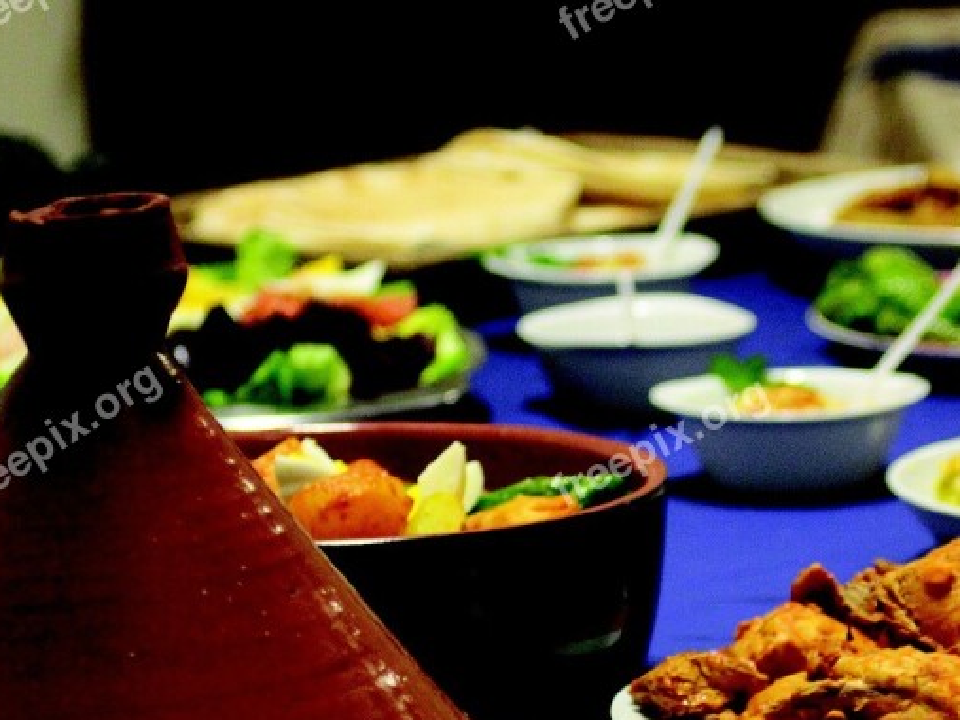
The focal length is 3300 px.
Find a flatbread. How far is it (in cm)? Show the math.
Location: (394, 207)
Edges: (190, 218), (580, 196)
Apparent span = sqrt((580 - 190)^2 + (218 - 196)^2) = 391 px
Actual span ≈ 28.6 cm
Distance = focal length * actual span / apparent span = 3300 * 28.6 / 391 = 241.4 cm
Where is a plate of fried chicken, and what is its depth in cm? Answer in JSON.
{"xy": [942, 669], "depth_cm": 121.3}
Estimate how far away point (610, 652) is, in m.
1.296
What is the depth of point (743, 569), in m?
1.554
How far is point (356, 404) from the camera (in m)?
1.764
